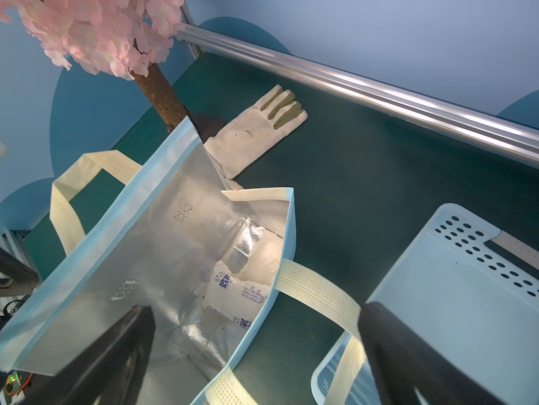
fingertip-to-perforated basket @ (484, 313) distance: 41.2cm
